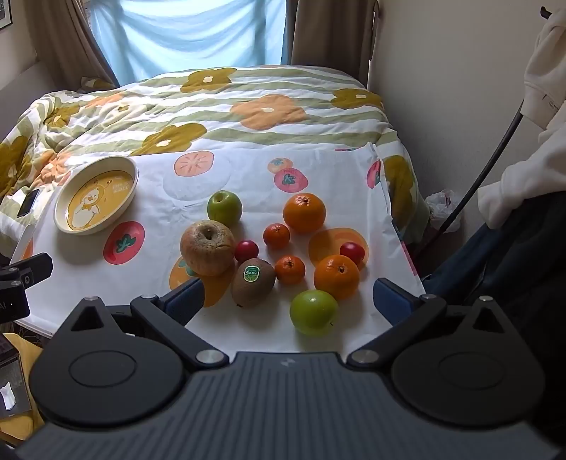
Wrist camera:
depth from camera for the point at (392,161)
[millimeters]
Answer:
~745 mm
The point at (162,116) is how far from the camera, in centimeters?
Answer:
~98.6 cm
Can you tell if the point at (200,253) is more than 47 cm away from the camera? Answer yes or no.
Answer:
no
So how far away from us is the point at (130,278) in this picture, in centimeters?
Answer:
~33.1 cm
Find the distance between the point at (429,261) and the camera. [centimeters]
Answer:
~95.7 cm
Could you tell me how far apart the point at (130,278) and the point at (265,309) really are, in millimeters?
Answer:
~204 mm
